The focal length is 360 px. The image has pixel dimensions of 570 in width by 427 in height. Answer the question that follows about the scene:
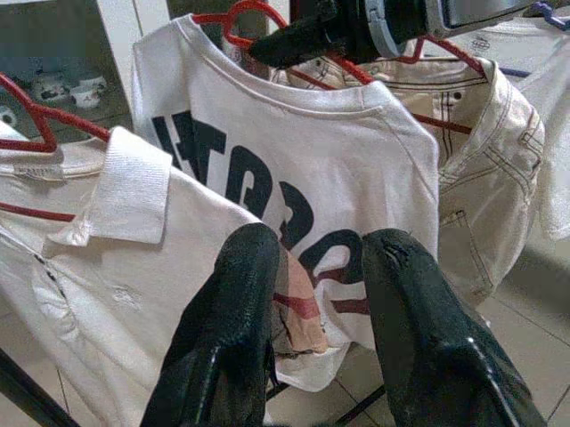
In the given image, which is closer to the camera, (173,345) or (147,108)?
(173,345)

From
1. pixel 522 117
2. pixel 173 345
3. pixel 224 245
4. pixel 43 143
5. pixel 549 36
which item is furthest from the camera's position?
pixel 549 36

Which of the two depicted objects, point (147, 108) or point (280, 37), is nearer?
point (280, 37)

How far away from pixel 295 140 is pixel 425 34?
12.0 centimetres

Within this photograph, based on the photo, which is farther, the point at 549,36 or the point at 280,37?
the point at 549,36

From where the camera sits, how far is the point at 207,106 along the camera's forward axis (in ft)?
1.135

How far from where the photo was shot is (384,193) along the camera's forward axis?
0.898 ft

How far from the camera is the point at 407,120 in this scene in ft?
0.825

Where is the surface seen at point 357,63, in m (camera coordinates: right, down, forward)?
(0.050, -0.107, 0.260)

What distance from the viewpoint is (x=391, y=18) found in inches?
9.47

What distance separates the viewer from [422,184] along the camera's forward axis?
259 mm

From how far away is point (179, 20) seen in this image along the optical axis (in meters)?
0.313

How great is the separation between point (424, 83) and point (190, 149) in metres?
0.258

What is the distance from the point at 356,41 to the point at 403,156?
8.6cm

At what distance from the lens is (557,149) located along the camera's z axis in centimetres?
50.2

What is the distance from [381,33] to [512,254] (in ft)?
0.945

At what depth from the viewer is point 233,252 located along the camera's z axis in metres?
0.080

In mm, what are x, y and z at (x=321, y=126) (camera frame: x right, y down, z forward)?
(26, -66, 278)

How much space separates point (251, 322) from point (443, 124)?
0.365m

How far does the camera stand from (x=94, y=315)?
0.329 metres

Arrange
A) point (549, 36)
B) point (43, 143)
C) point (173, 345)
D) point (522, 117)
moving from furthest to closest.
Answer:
point (549, 36)
point (522, 117)
point (43, 143)
point (173, 345)

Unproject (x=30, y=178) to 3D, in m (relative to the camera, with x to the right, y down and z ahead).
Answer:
(-0.179, -0.024, 0.251)

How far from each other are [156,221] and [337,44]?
173 mm
